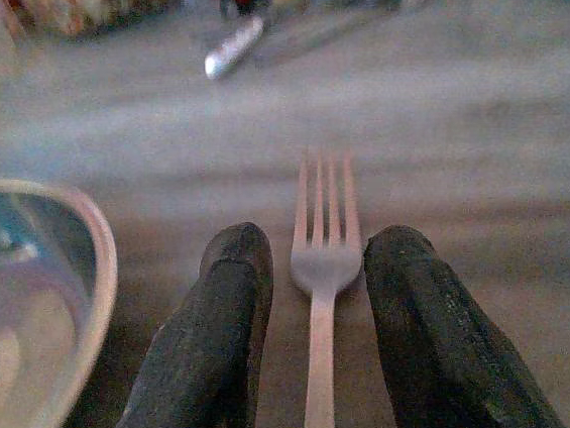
Is point (510, 272) or point (164, 69) the nearer one? -> It looks like point (510, 272) is nearer.
What's the camera depth reading for point (555, 201), in m? -> Close to 0.141 m.
Give me the direct distance from point (510, 272) to point (325, 265). In m, please. -> Best guess: 0.056 m.
Pick the farther one: point (22, 367) or point (2, 146). -> Point (2, 146) is further.
